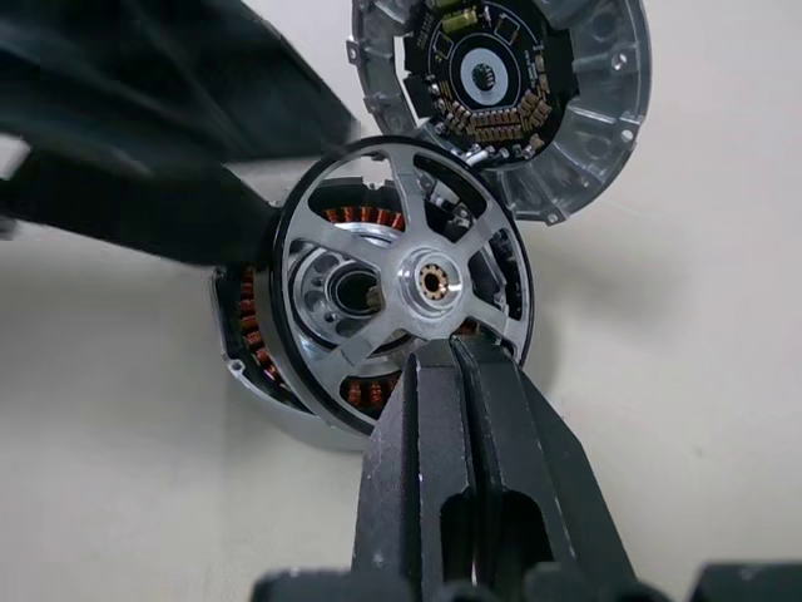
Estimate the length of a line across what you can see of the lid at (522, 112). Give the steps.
Physical size ≈ 8.3 cm
Edges: (371, 112), (645, 112)
Size in pixels = 645 − 371 = 274 px
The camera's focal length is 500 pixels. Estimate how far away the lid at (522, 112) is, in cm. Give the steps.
Distance from the camera = focal length × physical size / size in pixels = 500 × 8.3 / 274 = 15.1 cm
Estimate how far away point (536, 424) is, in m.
0.069
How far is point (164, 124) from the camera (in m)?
0.086
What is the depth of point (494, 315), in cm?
13.9
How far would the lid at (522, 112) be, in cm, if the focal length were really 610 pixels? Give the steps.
Distance from the camera = focal length × physical size / size in pixels = 610 × 8.3 / 274 = 18.5 cm
